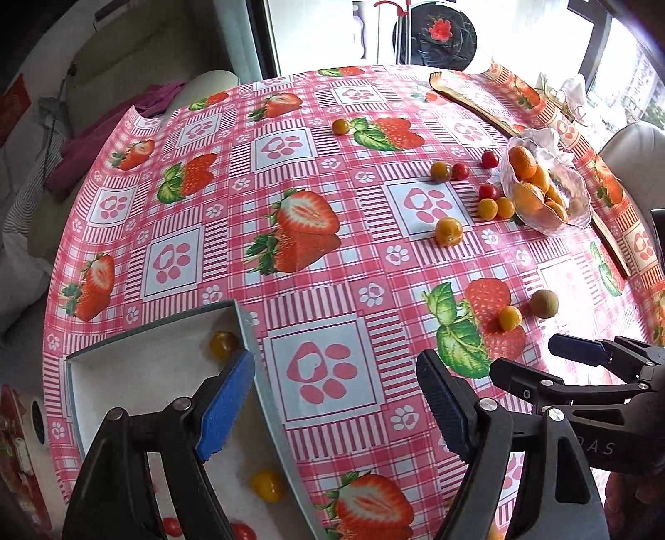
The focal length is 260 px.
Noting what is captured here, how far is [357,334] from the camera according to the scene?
179 mm

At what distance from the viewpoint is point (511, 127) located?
11.32 inches

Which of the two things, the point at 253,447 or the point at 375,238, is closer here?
the point at 253,447

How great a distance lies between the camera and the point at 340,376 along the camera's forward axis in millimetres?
167

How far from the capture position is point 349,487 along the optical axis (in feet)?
0.44

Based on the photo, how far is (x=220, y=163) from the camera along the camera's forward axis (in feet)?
0.86

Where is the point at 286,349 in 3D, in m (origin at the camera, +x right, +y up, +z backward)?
(-0.034, -0.047, -0.176)

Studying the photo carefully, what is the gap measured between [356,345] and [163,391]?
159mm

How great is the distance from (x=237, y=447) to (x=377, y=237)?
0.20 m

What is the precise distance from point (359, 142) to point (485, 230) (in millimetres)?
168

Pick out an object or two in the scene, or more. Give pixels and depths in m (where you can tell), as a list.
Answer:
- long wooden board (465,99): 0.304 m
- purple cloth (125,108)
- grey box (245,328): 0.154 m

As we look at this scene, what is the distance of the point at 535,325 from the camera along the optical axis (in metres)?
0.17

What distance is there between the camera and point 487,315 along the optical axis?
0.584 ft

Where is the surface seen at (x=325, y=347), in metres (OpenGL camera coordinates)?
(-0.007, -0.044, -0.175)

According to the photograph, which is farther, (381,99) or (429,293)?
(381,99)

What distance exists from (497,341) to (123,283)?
0.36m

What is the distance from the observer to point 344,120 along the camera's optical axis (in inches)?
9.98
